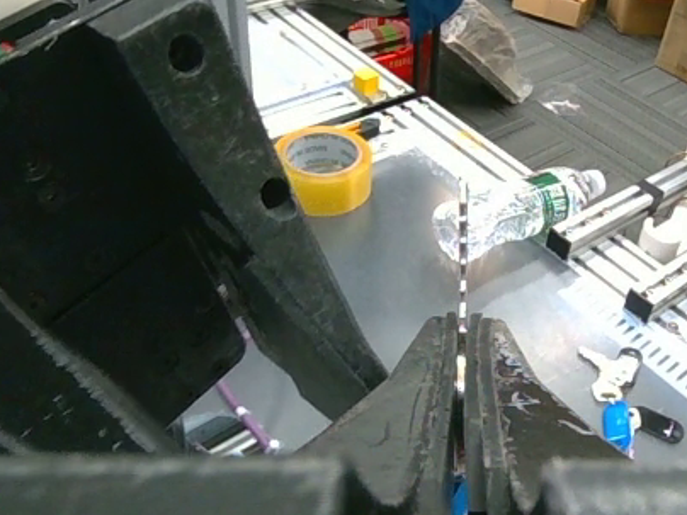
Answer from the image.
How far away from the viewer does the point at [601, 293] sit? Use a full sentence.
Measured from the camera, the point at [601, 293] is 715 mm away.
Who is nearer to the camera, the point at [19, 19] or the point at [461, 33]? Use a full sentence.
Of the point at [461, 33] and the point at [19, 19], the one nearer the lens is the point at [19, 19].
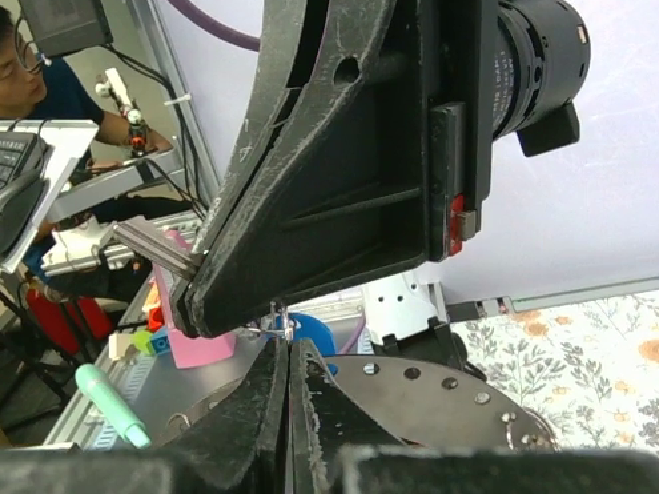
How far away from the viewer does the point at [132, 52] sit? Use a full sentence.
Measured from the camera, the point at [132, 52] is 761 mm away.
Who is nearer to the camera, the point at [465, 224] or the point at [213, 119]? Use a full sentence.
Of the point at [213, 119] and the point at [465, 224], the one nearer the lens is the point at [465, 224].
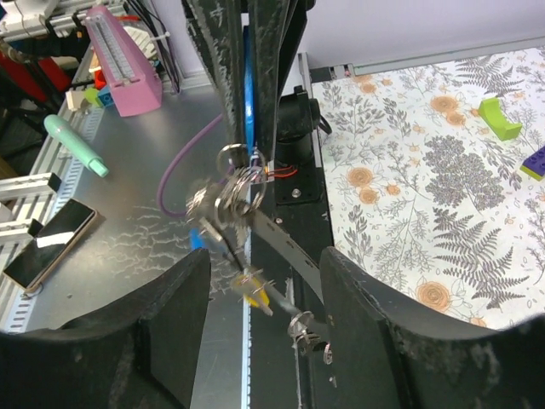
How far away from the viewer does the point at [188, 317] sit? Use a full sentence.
Measured from the camera, the point at [188, 317] is 105 mm away.
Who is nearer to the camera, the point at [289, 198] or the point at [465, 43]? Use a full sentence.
Of the point at [465, 43] and the point at [289, 198], the one nearer the lens is the point at [289, 198].
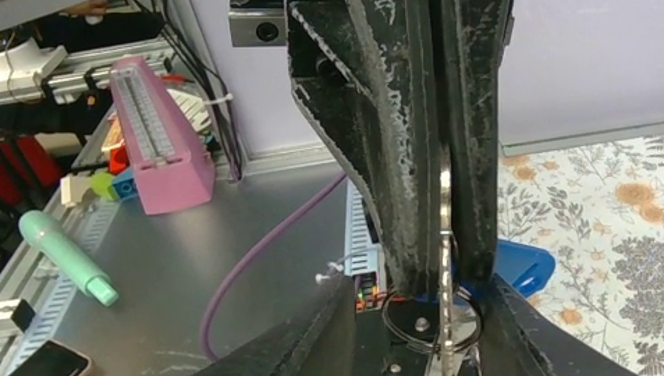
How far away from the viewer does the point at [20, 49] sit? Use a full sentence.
Measured from the camera, the point at [20, 49] is 1345 mm away.
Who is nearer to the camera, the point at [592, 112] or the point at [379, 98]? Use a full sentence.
Of the point at [379, 98] and the point at [592, 112], the one nearer the lens is the point at [379, 98].
